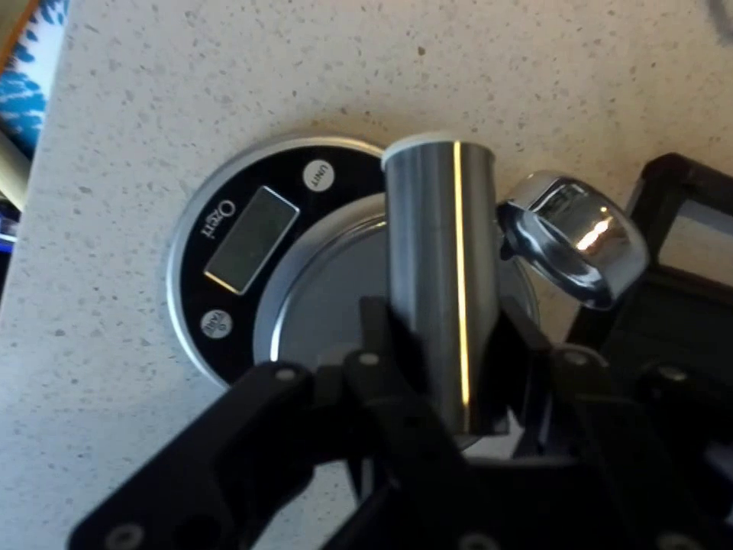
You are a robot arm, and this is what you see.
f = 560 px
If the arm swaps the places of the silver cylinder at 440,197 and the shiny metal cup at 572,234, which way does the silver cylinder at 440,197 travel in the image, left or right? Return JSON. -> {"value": "right"}
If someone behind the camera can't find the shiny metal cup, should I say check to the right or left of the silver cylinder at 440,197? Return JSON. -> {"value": "right"}
